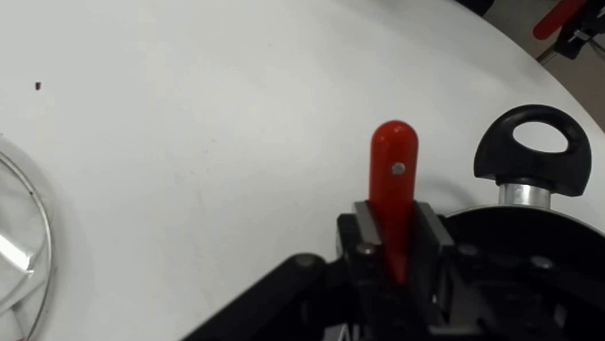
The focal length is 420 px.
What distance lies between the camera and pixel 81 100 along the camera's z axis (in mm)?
372

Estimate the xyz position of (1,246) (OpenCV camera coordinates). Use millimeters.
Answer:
(-225, 57, 320)

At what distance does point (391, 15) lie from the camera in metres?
0.424

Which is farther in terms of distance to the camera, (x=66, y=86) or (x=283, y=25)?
(x=283, y=25)

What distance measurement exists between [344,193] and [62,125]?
0.248 meters

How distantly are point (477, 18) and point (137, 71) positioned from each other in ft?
1.109

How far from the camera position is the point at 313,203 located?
37.0 cm

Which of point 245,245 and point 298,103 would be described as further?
point 298,103

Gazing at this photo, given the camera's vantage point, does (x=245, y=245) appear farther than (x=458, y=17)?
No

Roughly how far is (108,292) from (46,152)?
0.128m

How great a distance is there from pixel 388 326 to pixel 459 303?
1.17 inches

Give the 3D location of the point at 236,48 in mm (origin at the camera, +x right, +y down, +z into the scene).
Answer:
(-62, -113, 400)

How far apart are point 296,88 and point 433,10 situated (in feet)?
0.546

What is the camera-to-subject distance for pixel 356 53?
41.0 centimetres

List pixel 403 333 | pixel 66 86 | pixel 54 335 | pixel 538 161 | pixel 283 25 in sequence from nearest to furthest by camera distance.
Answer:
1. pixel 403 333
2. pixel 538 161
3. pixel 54 335
4. pixel 66 86
5. pixel 283 25

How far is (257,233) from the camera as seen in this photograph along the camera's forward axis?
1.177 ft

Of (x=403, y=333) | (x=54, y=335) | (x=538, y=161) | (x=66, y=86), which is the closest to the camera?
(x=403, y=333)

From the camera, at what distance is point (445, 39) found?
0.424 metres

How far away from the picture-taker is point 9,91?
0.366m

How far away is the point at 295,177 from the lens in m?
0.375

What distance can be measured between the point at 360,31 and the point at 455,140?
14.0cm

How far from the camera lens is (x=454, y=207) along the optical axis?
0.382 metres

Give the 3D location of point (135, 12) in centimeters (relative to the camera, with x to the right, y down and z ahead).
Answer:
(-15.3, -14.4, 39.7)
